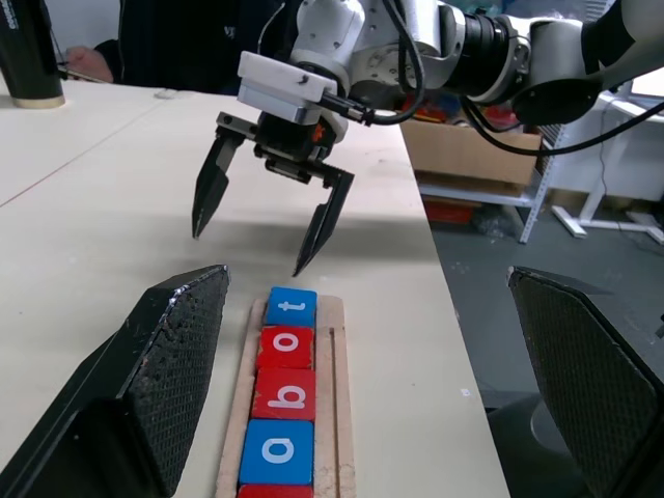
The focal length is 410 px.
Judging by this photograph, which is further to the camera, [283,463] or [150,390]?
[283,463]

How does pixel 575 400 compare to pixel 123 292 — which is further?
pixel 123 292

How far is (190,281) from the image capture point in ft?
0.269

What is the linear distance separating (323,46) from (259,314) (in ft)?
0.582

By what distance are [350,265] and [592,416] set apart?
0.265 m

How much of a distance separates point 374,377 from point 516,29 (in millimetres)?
264

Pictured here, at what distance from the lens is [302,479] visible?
17.7 centimetres

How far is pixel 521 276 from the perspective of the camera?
0.322 feet

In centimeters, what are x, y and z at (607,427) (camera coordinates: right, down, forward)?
(4.5, 2.9, 6.6)

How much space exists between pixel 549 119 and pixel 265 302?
26.9 cm

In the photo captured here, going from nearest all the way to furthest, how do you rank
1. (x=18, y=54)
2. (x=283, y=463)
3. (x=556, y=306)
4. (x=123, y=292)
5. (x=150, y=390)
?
(x=150, y=390) → (x=556, y=306) → (x=283, y=463) → (x=123, y=292) → (x=18, y=54)

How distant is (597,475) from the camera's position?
0.069 metres

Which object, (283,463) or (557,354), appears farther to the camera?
(283,463)

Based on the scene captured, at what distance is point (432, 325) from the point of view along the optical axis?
285mm

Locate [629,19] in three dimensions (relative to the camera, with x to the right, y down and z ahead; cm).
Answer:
(19.4, -15.0, 26.4)

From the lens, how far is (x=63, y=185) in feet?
1.298

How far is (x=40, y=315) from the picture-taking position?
252 mm

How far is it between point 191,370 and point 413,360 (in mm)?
199

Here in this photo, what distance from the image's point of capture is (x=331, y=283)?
1.017 ft

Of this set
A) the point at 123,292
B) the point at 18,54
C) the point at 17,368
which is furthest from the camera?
the point at 18,54

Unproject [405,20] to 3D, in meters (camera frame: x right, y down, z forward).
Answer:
(0.049, -0.150, 0.266)

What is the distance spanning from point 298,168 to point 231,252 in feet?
0.291

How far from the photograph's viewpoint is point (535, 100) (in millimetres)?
314
